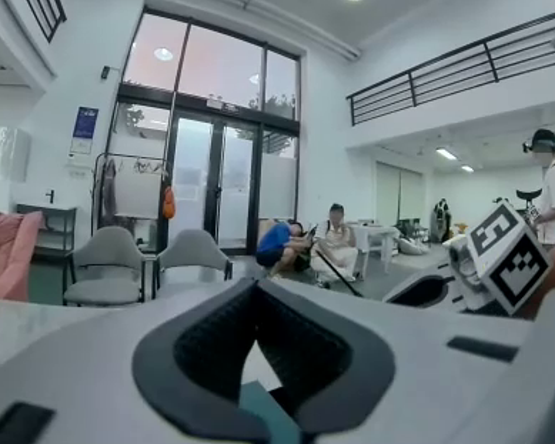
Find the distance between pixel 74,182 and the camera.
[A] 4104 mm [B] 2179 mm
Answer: B
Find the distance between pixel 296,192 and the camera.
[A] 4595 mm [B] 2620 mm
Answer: A
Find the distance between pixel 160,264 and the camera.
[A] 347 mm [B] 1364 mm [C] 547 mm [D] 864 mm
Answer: B
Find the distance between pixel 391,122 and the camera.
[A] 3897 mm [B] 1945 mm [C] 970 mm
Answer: A
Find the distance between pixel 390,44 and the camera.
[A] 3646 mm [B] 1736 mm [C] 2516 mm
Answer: A
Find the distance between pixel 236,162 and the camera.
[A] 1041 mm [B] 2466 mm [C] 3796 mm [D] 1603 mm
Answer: C
